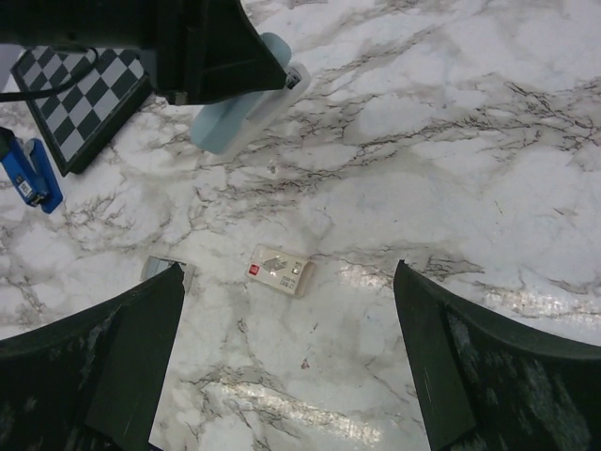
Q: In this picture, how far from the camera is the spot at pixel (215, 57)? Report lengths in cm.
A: The camera is 22.7 centimeters from the spot at pixel (215, 57).
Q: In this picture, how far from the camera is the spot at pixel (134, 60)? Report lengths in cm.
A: The camera is 48.0 centimeters from the spot at pixel (134, 60).
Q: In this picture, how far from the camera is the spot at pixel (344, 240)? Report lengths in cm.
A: The camera is 31.4 centimeters from the spot at pixel (344, 240).
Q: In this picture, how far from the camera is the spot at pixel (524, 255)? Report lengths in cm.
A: The camera is 25.5 centimeters from the spot at pixel (524, 255).
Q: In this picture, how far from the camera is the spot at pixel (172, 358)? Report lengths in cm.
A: The camera is 35.1 centimeters from the spot at pixel (172, 358).
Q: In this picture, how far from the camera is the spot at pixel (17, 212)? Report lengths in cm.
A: The camera is 53.1 centimeters from the spot at pixel (17, 212).
